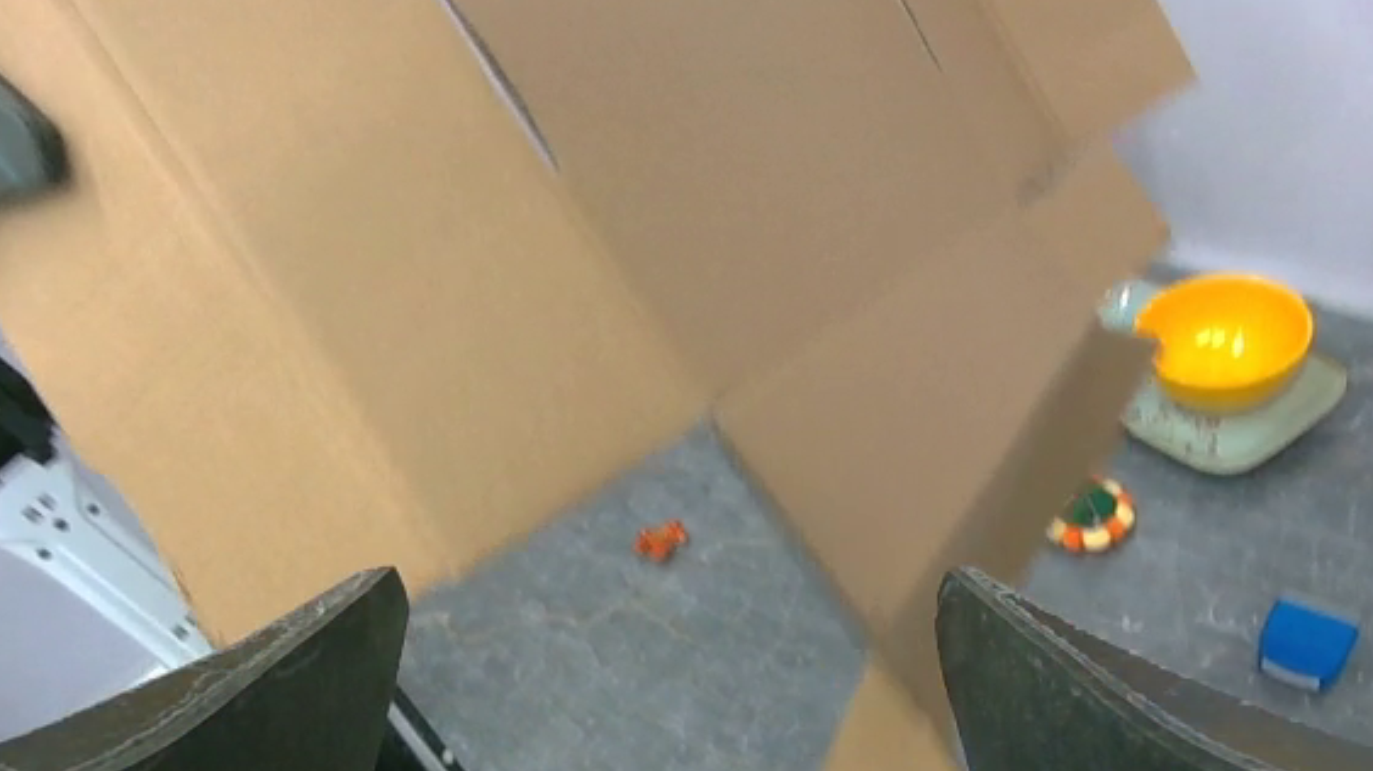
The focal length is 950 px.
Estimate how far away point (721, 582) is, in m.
0.738
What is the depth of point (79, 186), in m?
0.187
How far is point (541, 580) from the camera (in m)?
0.803
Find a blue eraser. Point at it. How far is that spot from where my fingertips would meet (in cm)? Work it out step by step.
Where the fingertips would meet: at (667, 590), depth ≈ 14.9 cm
Blue eraser: at (1303, 643), depth ≈ 54.0 cm
Forward = object depth − fingertip depth = 54.0 − 14.9 = 39.1 cm
Right of the fingertips ≈ 36.0 cm
Down from the fingertips ≈ 8.6 cm
Total distance = √(forward² + right² + down²) = √(39.1² + 36.0² + 8.6²) = 53.8 cm
